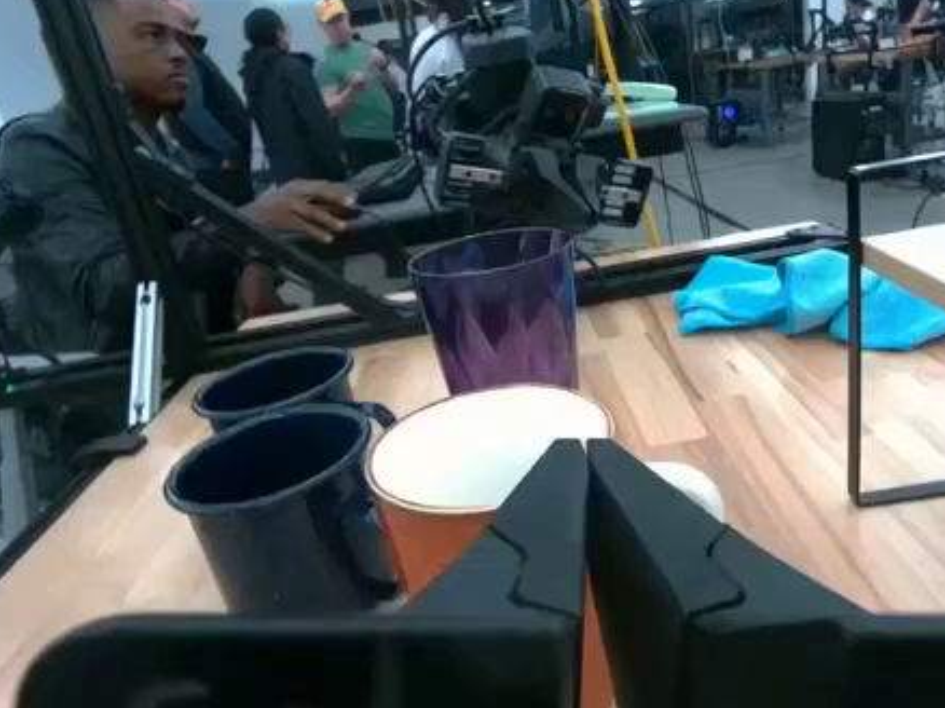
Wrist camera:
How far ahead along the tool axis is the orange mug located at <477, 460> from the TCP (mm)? 112 mm.
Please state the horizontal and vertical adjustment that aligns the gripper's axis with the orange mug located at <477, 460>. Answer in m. Left: 0.028 m; down: 0.064 m.
